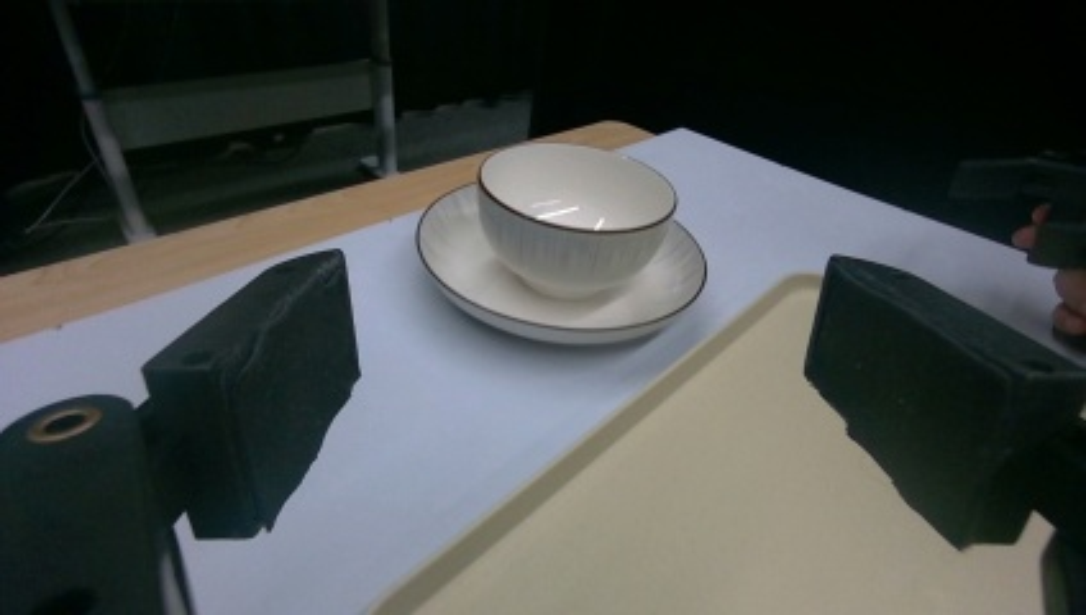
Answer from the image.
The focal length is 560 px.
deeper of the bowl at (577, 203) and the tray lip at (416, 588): The bowl.
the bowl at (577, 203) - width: 102 millimeters.
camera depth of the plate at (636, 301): 351 millimeters.
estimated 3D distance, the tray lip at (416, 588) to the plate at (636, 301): 215 millimeters.
